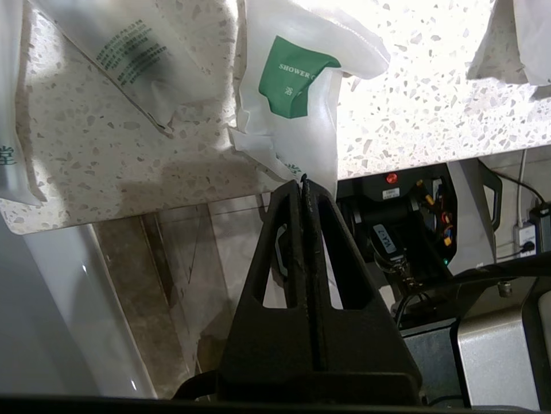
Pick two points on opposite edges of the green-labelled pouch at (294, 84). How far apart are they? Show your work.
Real span ~ 2.6 cm
Edges: (282, 116), (308, 49)
Span in the image = sqrt((308 - 282)**2 + (116 - 49)**2) = 72 px
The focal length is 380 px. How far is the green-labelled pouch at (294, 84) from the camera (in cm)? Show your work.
Depth = focal length * real span / span in the image = 380 * 2.6 / 72 = 13.7 cm
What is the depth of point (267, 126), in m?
0.16
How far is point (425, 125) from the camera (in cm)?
19.3
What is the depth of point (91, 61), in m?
0.16
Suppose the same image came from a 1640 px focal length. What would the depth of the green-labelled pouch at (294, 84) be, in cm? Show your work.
Depth = focal length * real span / span in the image = 1640 * 2.6 / 72 = 59.2 cm
